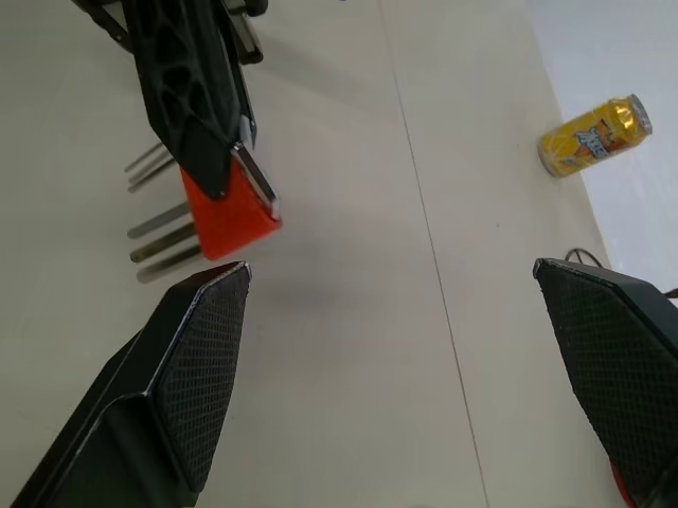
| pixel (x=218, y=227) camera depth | 122 millimeters |
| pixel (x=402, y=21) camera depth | 459 millimeters |
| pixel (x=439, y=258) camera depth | 355 millimeters |
